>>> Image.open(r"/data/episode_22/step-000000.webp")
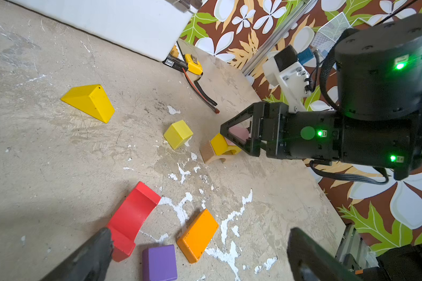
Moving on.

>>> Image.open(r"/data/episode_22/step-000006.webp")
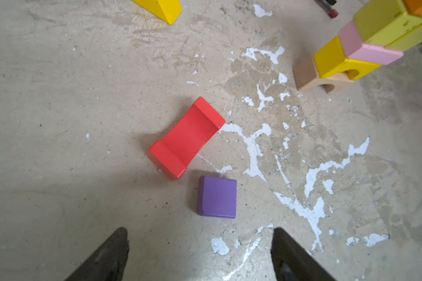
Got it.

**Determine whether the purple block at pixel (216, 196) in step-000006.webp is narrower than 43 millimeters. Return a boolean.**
true

